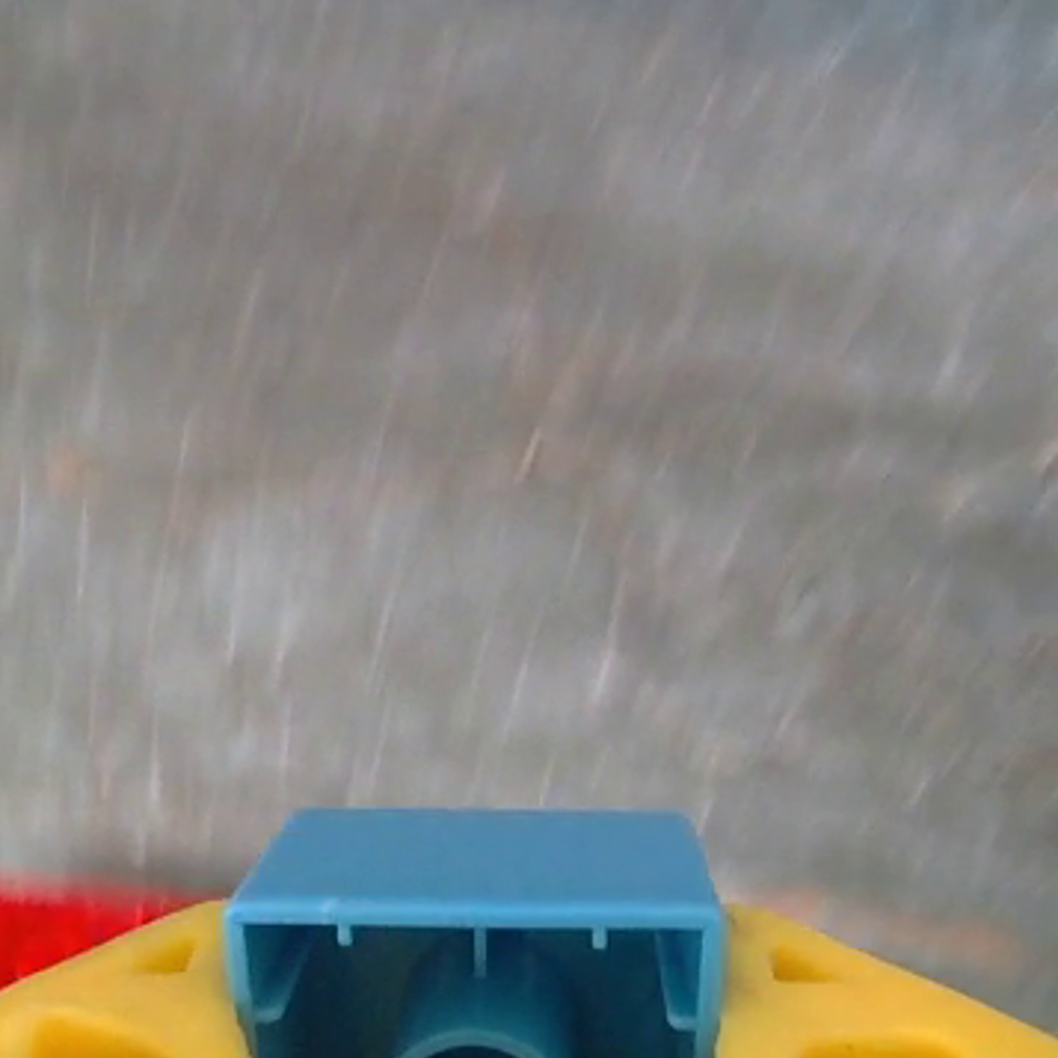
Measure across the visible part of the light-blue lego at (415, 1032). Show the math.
Real span ≈ 2.9 cm
Edge pixels: (247, 1032), (715, 1032)
Span in the image = 715 - 247 = 468 px
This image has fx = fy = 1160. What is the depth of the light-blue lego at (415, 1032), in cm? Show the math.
Depth = focal length * real span / span in the image = 1160 * 2.9 / 468 = 7.2 cm
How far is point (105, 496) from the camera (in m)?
0.285
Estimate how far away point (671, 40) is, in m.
0.285
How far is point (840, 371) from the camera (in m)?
0.245
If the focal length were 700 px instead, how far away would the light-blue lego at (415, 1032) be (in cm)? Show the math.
Depth = focal length * real span / span in the image = 700 * 2.9 / 468 = 4.3 cm
